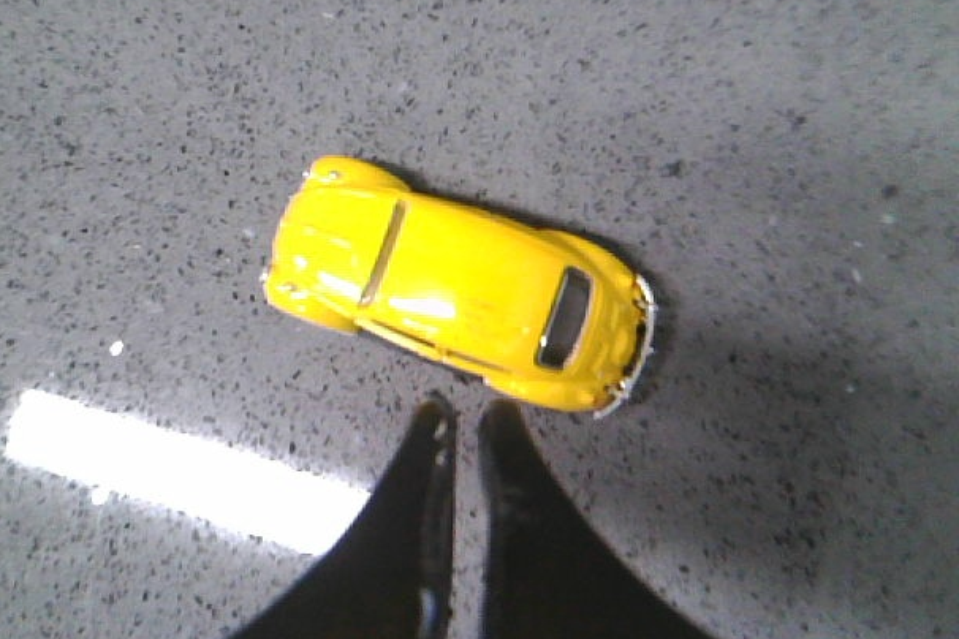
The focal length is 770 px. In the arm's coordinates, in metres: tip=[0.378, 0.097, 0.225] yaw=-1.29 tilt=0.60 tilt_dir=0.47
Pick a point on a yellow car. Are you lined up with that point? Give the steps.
Yellow car: at (524, 307)
Going straight down, the gripper lands at: (510, 440)
Offset right in the picture ≈ 0.008 m
Offset up in the picture ≈ 0.033 m
Picture right, in the arm's axes = (cos(yaw), sin(yaw)) = (cos(-1.29), sin(-1.29)) = (0.277, -0.961)
Picture up, in the arm's axes = (-sin(yaw), cos(yaw)) = (0.961, 0.277)
Move = offset right × picture right + offset up × picture up = 0.008 × (0.277, -0.961) + 0.033 × (0.961, 0.277) = (0.034, 0.001) m
Goal = tip + move = (0.378, 0.097) + (0.034, 0.001) = (0.412, 0.098) m
Distance to move = √(0.034² + 0.001²) = 0.034 m
Lined up (within 0.02 m)? 0.034 ≥ 0.02, so no
